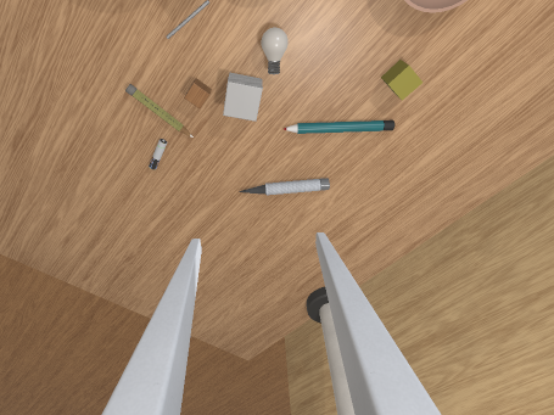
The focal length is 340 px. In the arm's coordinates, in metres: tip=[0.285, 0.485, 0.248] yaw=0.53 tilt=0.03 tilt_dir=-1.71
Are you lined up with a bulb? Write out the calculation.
Bulb: at (274, 48)
Spot straight below the gripper: (255, 56)
Gap right in the picture ~ 0.021 m
Gap up in the picture ~ 0.013 m
Picture right, in the arm's axes = (cos(yaw), sin(yaw)) = (cos(0.53), sin(0.53)) = (0.863, 0.506)
Picture up, in the arm's axes = (-sin(yaw), cos(yaw)) = (-0.506, 0.863)
Move = gap right * picture right + gap up * picture up = 0.021 * (0.863, 0.506) + 0.013 * (-0.506, 0.863) = (0.012, 0.022) m
Goal = tip + move = (0.285, 0.485) + (0.012, 0.022) = (0.297, 0.507) m
Distance to move = sqrt(0.012**2 + 0.022**2) = 0.025 m
Lined up (within 0.02 m)? 0.025 >= 0.02, so no
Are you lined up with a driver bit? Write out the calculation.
Driver bit: at (185, 21)
Spot straight below the gripper: (255, 56)
Gap right in the picture ~ -0.071 m
Gap up in the picture ~ 0.038 m
Picture right, in the arm's axes = (cos(yaw), sin(yaw)) = (cos(0.53), sin(0.53)) = (0.863, 0.506)
Picture up, in the arm's axes = (-sin(yaw), cos(yaw)) = (-0.506, 0.863)
Move = gap right * picture right + gap up * picture up = -0.071 * (0.863, 0.506) + 0.038 * (-0.506, 0.863) = (-0.081, -0.003) m
Goal = tip + move = (0.285, 0.485) + (-0.081, -0.003) = (0.204, 0.482) m
Distance to move = sqrt((-0.081)**2 + (-0.003)**2) = 0.081 m
Lined up (within 0.02 m)? 0.081 >= 0.02, so no
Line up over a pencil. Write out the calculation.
Pencil: at (156, 110)
Spot straight below the gripper: (255, 56)
Gap right in the picture ~ -0.120 m
Gap up in the picture ~ -0.054 m
Picture right, in the arm's axes = (cos(yaw), sin(yaw)) = (cos(0.53), sin(0.53)) = (0.863, 0.506)
Picture up, in the arm's axes = (-sin(yaw), cos(yaw)) = (-0.506, 0.863)
Move = gap right * picture right + gap up * picture up = -0.120 * (0.863, 0.506) + (-0.054) * (-0.506, 0.863) = (-0.076, -0.107) m
Goal = tip + move = (0.285, 0.485) + (-0.076, -0.107) = (0.209, 0.378) m
Distance to move = sqrt((-0.076)**2 + (-0.107)**2) = 0.131 m
Already lined up (within 0.02 m)? 0.131 >= 0.02, so no
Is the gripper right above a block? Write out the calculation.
Block: at (242, 96)
Spot straight below the gripper: (255, 56)
Gap right in the picture ~ -0.014 m
Gap up in the picture ~ -0.032 m
Picture right, in the arm's axes = (cos(yaw), sin(yaw)) = (cos(0.53), sin(0.53)) = (0.863, 0.506)
Picture up, in the arm's axes = (-sin(yaw), cos(yaw)) = (-0.506, 0.863)
Move = gap right * picture right + gap up * picture up = -0.014 * (0.863, 0.506) + (-0.032) * (-0.506, 0.863) = (0.004, -0.035) m
Goal = tip + move = (0.285, 0.485) + (0.004, -0.035) = (0.289, 0.450) m
Distance to move = sqrt(0.004**2 + (-0.035)**2) = 0.035 m
Lined up (within 0.02 m)? 0.035 >= 0.02, so no
